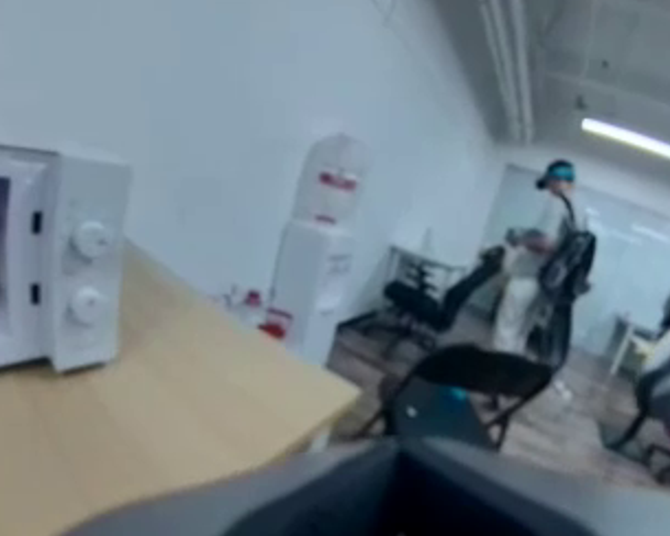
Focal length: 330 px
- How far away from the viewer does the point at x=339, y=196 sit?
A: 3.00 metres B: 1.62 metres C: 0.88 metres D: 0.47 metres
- B
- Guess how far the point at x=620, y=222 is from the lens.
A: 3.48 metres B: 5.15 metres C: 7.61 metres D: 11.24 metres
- A
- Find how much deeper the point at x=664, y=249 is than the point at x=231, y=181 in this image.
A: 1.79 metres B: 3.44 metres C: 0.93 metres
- A
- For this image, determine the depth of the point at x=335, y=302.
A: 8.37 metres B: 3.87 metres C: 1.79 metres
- C
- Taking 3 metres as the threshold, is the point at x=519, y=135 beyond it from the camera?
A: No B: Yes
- B
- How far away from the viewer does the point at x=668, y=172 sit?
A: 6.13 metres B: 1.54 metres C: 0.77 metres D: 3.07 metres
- D
